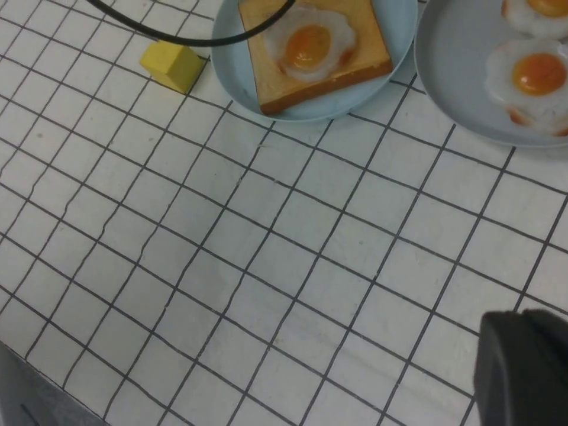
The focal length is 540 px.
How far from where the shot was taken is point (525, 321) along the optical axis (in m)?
0.100

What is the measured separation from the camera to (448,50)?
0.439 meters

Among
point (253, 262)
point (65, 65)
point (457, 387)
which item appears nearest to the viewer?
point (457, 387)

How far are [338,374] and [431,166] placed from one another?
6.87 inches

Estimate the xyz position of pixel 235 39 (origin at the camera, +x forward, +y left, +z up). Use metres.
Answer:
(0.483, 0.043, 0.154)

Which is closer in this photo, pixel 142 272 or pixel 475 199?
pixel 475 199

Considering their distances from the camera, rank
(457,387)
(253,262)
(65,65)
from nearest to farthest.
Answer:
(457,387) < (253,262) < (65,65)

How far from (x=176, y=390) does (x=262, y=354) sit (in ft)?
0.249

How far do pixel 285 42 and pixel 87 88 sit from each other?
22.0 centimetres

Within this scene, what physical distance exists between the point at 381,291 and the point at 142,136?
27.1 centimetres

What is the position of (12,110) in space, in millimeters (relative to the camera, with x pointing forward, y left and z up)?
(579, 284, 108)

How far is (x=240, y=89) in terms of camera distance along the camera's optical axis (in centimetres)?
48.6

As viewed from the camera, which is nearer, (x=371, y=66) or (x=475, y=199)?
(x=475, y=199)

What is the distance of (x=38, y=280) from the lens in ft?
1.634

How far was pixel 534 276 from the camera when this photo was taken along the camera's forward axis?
0.369 meters

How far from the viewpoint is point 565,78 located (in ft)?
1.301

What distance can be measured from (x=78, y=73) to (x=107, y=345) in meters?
0.287

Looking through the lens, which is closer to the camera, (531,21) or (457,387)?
(457,387)

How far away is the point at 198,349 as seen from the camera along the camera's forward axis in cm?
42.8

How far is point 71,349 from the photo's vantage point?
0.464m

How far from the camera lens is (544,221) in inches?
14.87

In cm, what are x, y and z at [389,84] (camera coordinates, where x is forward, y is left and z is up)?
(45.1, -8.9, 10.8)

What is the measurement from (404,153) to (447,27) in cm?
11.4
